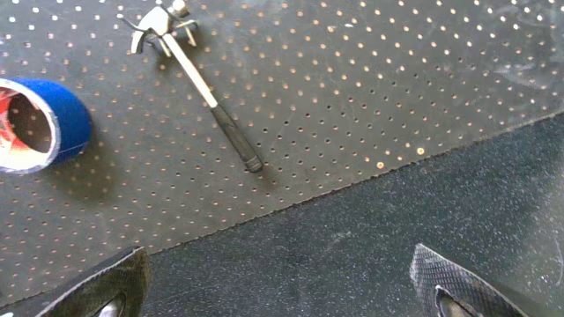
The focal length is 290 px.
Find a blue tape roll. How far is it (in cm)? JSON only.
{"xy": [63, 109], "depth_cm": 28.4}
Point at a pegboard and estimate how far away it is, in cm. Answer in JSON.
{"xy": [361, 84], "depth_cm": 32.4}
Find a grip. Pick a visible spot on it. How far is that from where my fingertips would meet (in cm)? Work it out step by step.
Where the fingertips would meet: pixel (281, 250), depth ≈ 9.9 cm
Grip: pixel (249, 158), depth ≈ 33.7 cm
Forward = object depth − fingertip depth = 33.7 − 9.9 = 23.8 cm
Right of the fingertips ≈ -3.6 cm
Down from the fingertips ≈ -3.4 cm
Straight-line distance = √(forward² + right² + down²) = √(23.8² + (-3.6)² + (-3.4)²) = 24.3 cm
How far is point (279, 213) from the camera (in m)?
0.364
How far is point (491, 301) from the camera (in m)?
0.066
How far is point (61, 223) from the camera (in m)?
0.360
